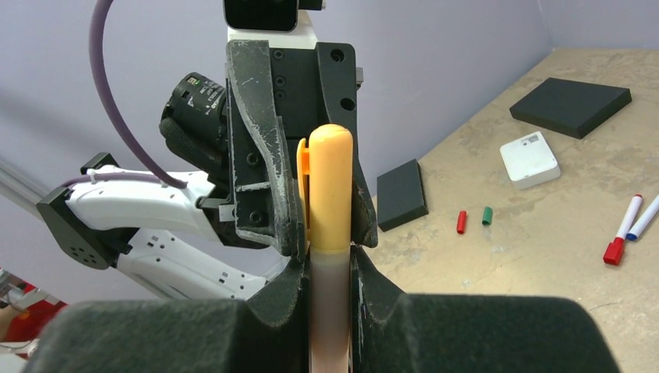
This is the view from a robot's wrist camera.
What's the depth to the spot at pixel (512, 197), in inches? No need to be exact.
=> The camera is 21 in from the spot at pixel (512, 197).
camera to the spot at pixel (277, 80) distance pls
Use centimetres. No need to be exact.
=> Somewhere near 18 cm.
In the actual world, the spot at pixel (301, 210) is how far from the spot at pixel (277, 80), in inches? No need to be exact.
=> About 4 in.
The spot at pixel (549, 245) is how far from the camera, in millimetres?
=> That's 451 mm.
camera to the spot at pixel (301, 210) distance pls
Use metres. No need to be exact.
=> It's about 0.11 m away.
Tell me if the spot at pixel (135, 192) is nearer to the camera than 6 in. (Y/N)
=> N
